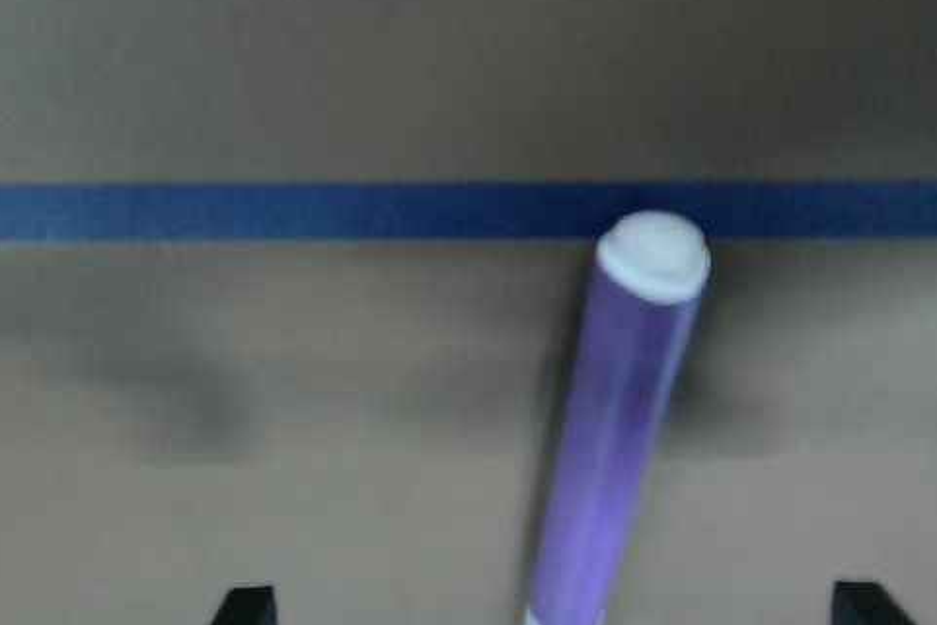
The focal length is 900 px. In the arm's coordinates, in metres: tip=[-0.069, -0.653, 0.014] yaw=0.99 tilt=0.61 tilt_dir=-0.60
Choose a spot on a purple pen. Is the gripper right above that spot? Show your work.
Purple pen: pixel (649, 271)
Where the gripper would land: (555, 554)
Offset right in the picture ≈ 0.010 m
Offset up in the picture ≈ 0.069 m
Picture right, in the arm's axes = (cos(yaw), sin(yaw)) = (cos(0.99), sin(0.99)) = (0.549, 0.836)
Picture up, in the arm's axes = (-sin(yaw), cos(yaw)) = (-0.836, 0.549)
Move = offset right × picture right + offset up × picture up = 0.010 × (0.549, 0.836) + 0.069 × (-0.836, 0.549) = (-0.052, 0.046) m
Target = tip + move = (-0.069, -0.653) + (-0.052, 0.046) = (-0.121, -0.607) m
Length of the move = √((-0.052)² + 0.046²) = 0.069 m
Lined up (within 0.02 m)? 0.069 ≥ 0.02, so no
